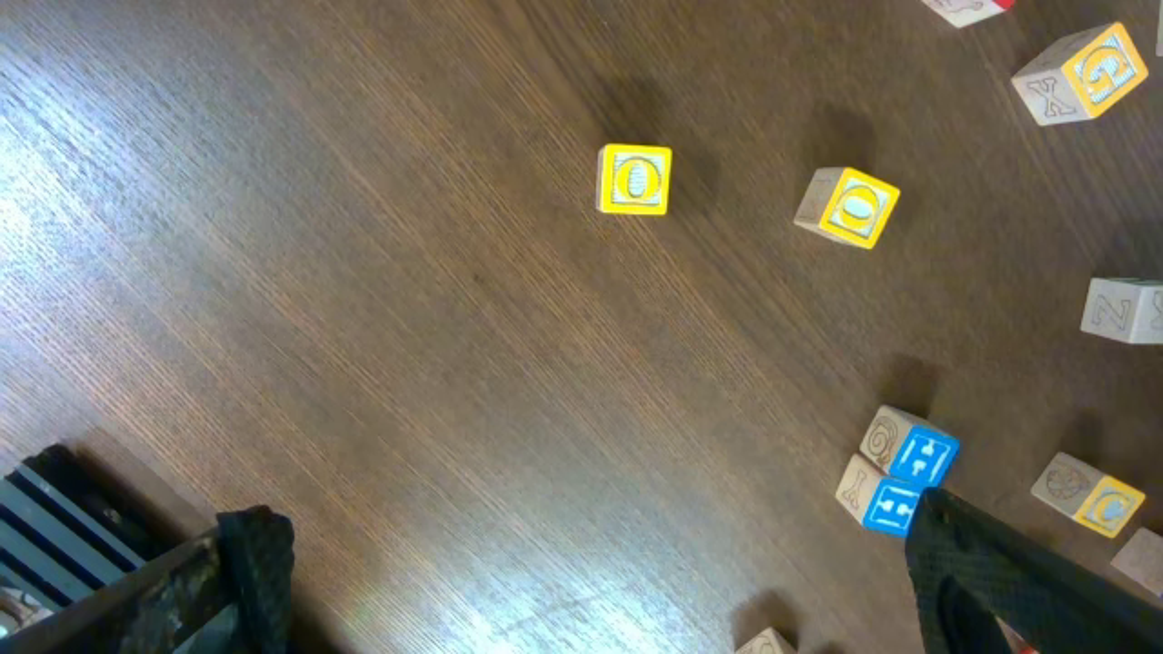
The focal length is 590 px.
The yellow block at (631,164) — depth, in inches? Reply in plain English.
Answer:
The yellow block at (631,164) is at a depth of 10.5 inches.
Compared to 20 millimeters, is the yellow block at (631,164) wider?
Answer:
Yes.
